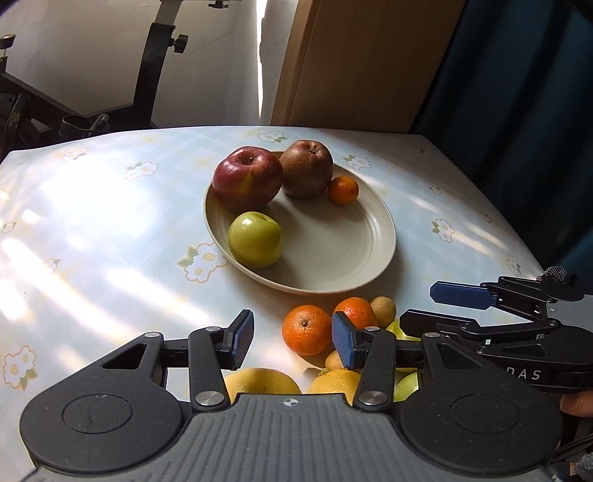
Is the green apple at pixel [256, 238] over 2 centimeters wide?
A: No
B: Yes
B
Toward the beige plate at pixel [334, 248] in the image: is the brown apple at pixel [306, 168] moved up or down?
A: up
B: down
B
Which side of the tangerine at pixel [344, 190] is the red apple at pixel [247, 177] on in the image, left or right?
A: right
B: left
B
